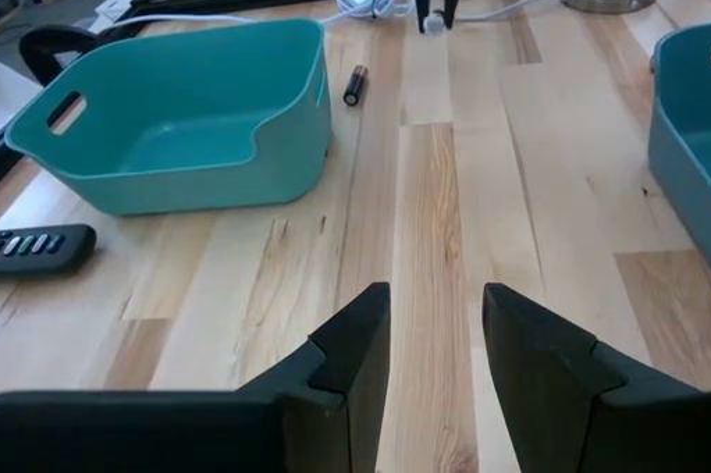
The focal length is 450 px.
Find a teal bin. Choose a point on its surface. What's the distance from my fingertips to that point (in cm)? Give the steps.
Where the fingertips would meet: at (439, 306), depth: about 11.0 cm
Teal bin: at (196, 132), depth: about 40.2 cm
Forward = object depth - fingertip depth = 40.2 - 11.0 = 29.2 cm
Right of the fingertips: about -19.0 cm
Down from the fingertips: about -10.4 cm
Distance = sqrt(forward^2 + right^2 + down^2) = sqrt(29.2^2 + (-19.0)^2 + (-10.4)^2) = 36.4 cm
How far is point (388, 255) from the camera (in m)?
0.281
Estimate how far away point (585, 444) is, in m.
0.060
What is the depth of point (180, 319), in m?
0.269
